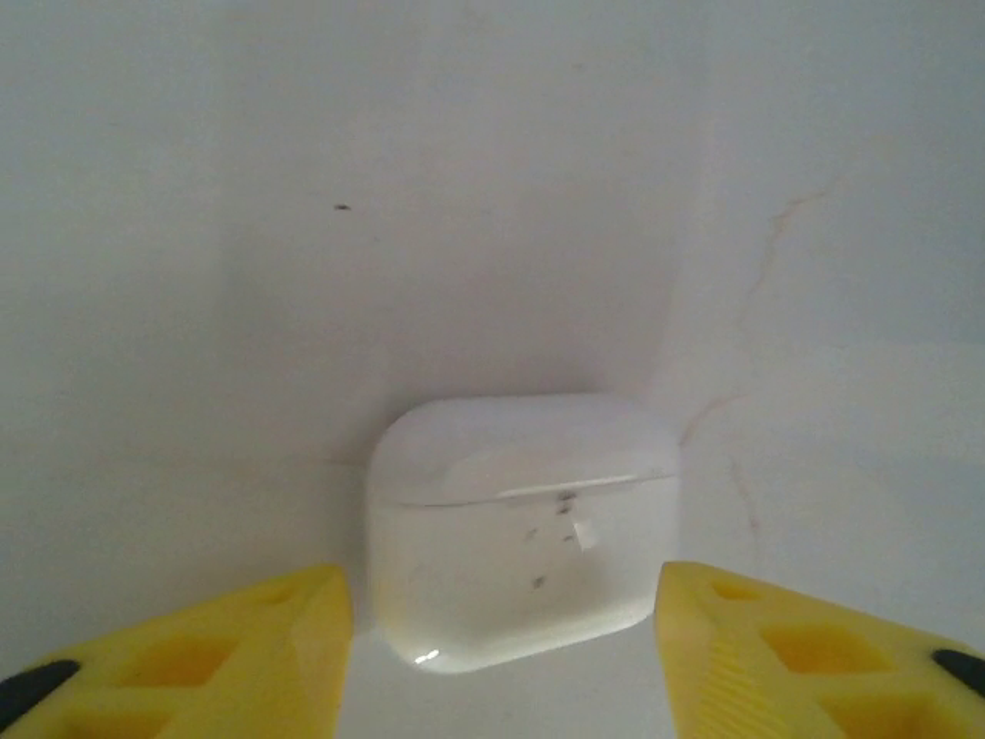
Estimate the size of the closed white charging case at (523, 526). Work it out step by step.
Physical size ≈ 4.6 cm
Opposite edges: (518, 398), (529, 654)
Size in the image = √((529 − 518)² + (654 − 398)²) = 256 px
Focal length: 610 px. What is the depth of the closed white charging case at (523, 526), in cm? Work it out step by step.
Distance from the camera = focal length × physical size / size in the image = 610 × 4.6 / 256 = 11.0 cm
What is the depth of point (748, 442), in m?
0.149
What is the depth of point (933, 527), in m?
0.192
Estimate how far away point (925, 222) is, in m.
0.182
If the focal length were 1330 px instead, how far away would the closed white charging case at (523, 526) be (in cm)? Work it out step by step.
Distance from the camera = focal length × physical size / size in the image = 1330 × 4.6 / 256 = 23.9 cm
